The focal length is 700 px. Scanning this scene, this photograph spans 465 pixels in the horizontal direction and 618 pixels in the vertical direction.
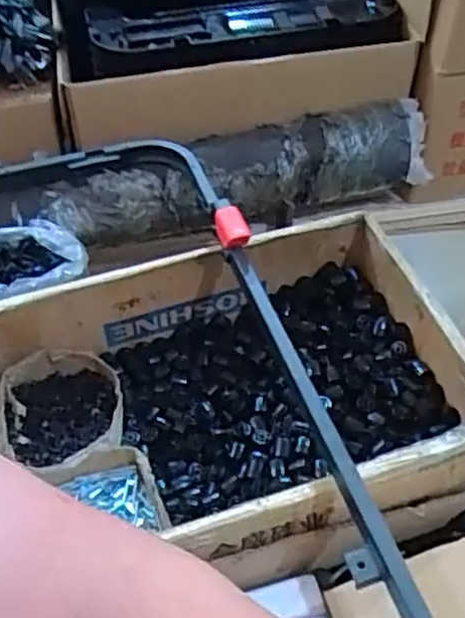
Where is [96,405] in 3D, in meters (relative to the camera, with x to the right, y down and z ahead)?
(-0.168, 0.119, 0.874)

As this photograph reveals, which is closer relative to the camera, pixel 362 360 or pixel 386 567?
pixel 386 567

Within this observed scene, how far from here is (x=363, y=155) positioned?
1055 mm

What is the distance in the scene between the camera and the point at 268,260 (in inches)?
36.10

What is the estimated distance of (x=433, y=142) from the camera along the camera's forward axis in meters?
1.114

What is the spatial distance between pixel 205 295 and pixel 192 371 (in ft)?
0.328

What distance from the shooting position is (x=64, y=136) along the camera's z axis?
1.021m

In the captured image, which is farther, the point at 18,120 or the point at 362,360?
the point at 18,120

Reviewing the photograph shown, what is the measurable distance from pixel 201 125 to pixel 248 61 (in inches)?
5.77

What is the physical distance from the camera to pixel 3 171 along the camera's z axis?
942 mm

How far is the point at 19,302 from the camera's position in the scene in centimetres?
83.4

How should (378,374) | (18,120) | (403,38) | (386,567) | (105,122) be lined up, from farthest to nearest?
(18,120), (105,122), (403,38), (378,374), (386,567)

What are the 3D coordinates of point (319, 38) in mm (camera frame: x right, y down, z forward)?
(131, -407, 1033)

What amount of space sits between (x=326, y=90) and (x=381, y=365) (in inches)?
16.26

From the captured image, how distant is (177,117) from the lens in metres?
1.096

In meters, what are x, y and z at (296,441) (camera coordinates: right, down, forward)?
(0.073, 0.152, 0.813)

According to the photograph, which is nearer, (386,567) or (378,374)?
(386,567)

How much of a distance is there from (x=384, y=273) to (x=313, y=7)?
0.482 metres

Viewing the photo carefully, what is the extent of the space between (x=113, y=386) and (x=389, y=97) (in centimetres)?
58.2

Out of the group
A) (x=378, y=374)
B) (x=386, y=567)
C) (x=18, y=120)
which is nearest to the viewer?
(x=386, y=567)

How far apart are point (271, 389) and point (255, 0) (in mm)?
595

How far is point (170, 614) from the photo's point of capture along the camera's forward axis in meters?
0.299

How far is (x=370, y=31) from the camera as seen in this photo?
41.00 inches
